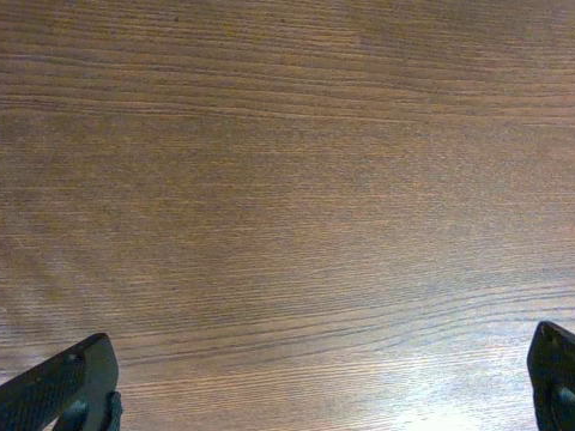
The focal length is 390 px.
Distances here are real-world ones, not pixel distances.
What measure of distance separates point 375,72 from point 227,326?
20.5 cm

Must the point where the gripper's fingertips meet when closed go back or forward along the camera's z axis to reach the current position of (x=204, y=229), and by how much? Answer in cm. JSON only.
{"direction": "forward", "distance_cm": 16.8}

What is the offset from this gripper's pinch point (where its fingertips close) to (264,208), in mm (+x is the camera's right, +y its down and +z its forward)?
(-21, -38, 172)

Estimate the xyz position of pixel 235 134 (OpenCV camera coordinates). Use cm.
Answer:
(-3.4, -5.4, 26.0)

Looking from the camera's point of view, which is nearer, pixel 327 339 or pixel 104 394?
pixel 104 394

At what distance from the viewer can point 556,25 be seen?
0.936 ft

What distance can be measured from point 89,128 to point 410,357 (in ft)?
0.903

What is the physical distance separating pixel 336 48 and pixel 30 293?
254 mm

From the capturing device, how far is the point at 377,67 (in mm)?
269

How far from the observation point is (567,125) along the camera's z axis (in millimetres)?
294

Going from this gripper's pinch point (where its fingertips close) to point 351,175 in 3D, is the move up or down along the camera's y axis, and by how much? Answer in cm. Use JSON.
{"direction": "up", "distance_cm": 6.2}

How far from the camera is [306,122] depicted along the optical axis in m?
0.266

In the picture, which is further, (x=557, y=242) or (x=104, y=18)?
(x=557, y=242)

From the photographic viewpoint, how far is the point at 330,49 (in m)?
0.264

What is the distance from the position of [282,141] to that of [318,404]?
0.193 metres

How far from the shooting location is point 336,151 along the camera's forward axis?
0.888 ft

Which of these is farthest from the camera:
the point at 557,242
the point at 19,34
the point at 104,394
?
the point at 557,242

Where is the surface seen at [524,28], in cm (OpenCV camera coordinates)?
(18.0, -14.3, 28.2)

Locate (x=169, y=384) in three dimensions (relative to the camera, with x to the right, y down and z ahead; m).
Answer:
(-0.080, 0.116, 0.269)

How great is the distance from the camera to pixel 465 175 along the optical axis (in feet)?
0.937

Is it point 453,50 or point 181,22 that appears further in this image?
point 453,50

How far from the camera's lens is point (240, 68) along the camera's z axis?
0.844ft

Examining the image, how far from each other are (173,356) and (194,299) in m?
0.041

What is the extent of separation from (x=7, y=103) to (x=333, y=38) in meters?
0.206

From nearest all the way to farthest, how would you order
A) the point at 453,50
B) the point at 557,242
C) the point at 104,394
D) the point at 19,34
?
the point at 104,394 → the point at 19,34 → the point at 453,50 → the point at 557,242

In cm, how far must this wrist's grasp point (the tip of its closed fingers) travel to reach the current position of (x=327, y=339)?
19.7

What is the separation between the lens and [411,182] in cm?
28.0
